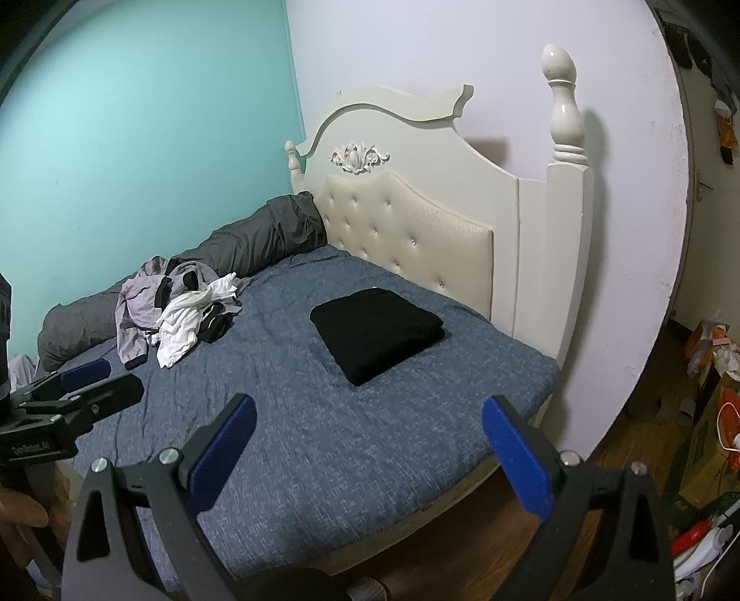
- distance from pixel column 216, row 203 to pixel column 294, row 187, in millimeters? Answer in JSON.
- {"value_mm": 407}
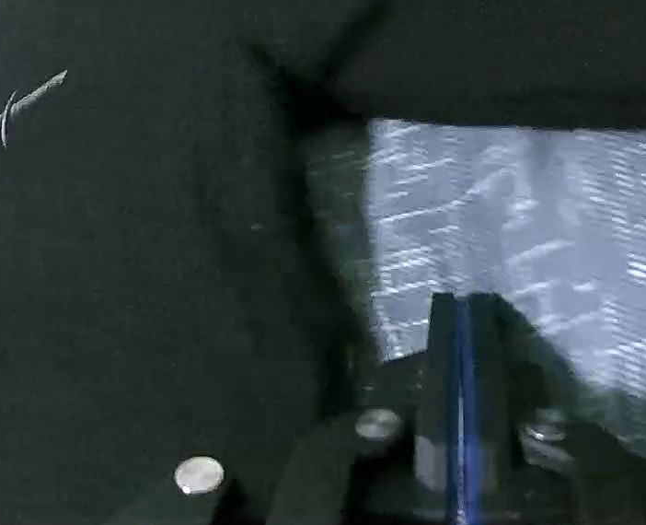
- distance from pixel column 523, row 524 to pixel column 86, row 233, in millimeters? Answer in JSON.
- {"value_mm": 153}
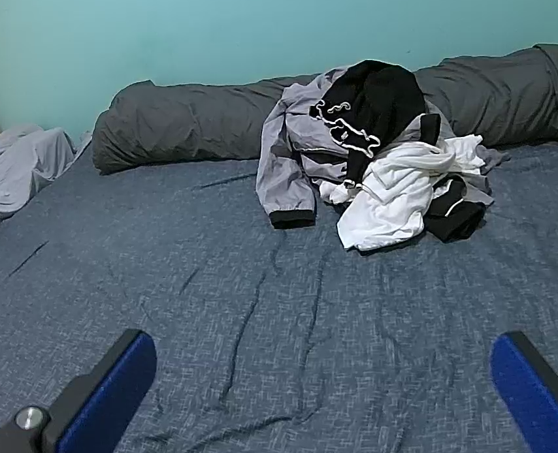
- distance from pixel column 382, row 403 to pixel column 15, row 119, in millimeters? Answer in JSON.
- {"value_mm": 1830}
